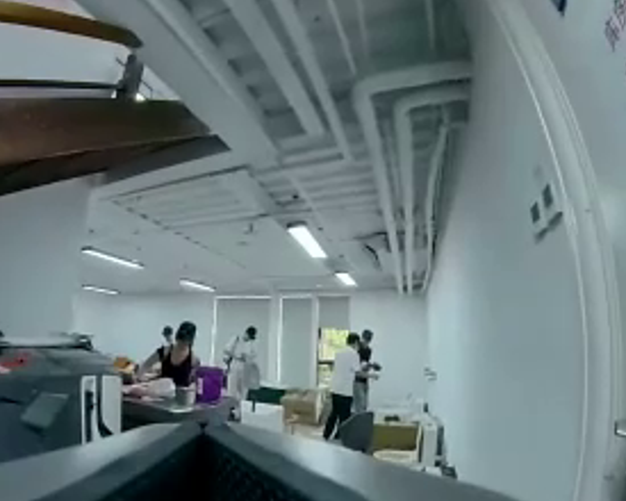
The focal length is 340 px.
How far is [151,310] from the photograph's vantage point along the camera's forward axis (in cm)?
467.7

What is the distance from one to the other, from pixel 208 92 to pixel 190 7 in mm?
413

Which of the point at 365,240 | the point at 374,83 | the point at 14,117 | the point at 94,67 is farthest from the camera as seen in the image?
the point at 365,240

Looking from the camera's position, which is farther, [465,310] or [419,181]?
[419,181]

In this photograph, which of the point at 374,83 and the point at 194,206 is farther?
the point at 194,206

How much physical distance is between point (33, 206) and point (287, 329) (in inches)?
156.94

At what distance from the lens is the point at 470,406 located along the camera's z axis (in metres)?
2.019

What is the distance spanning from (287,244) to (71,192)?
95.15 inches

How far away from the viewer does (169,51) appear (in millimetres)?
1280

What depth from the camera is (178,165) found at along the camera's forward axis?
7.353ft

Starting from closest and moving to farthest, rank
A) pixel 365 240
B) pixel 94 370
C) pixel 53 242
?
1. pixel 94 370
2. pixel 53 242
3. pixel 365 240

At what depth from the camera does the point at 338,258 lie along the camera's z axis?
14.261 feet

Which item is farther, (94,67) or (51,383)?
(94,67)

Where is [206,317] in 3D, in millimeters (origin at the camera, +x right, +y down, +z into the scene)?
(-1572, 1022, 4938)

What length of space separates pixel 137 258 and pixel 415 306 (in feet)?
12.001

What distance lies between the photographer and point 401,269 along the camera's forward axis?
424.8 centimetres

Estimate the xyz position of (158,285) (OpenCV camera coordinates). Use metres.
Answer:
(-2.142, 0.503, 4.463)

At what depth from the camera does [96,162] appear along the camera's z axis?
2056 mm

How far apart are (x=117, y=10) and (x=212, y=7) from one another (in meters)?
0.476

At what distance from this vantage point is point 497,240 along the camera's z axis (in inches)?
57.63

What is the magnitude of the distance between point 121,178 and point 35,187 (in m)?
0.678

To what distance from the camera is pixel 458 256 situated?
2.488 meters

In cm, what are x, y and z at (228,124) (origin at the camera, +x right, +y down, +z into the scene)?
(-45.0, -72.2, 184.8)
